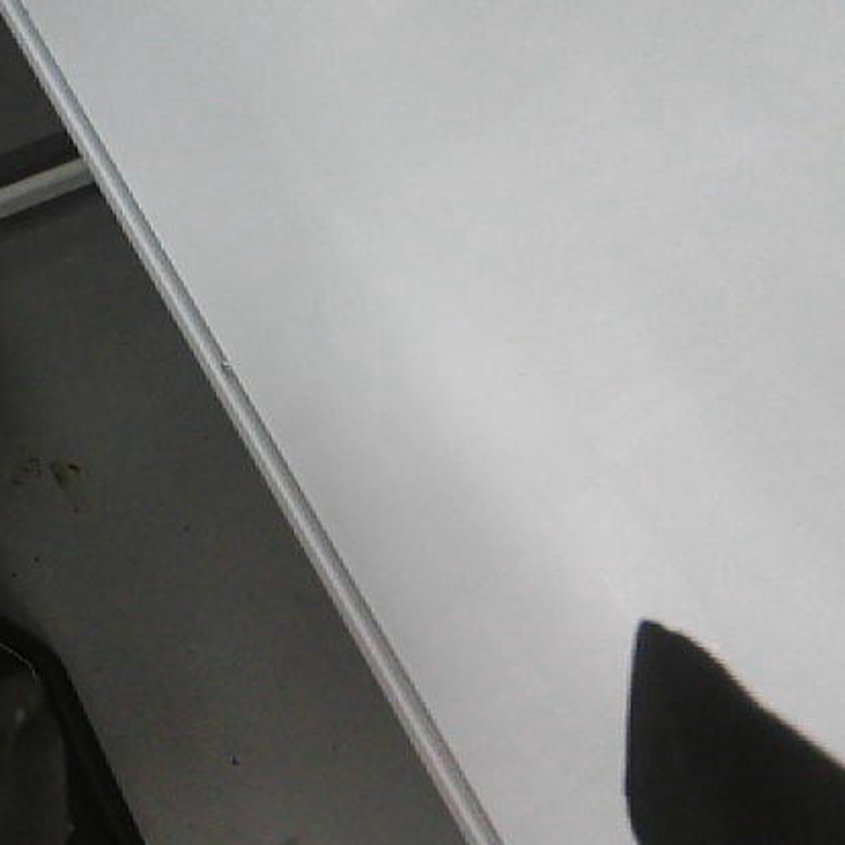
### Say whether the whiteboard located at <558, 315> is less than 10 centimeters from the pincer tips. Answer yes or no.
no

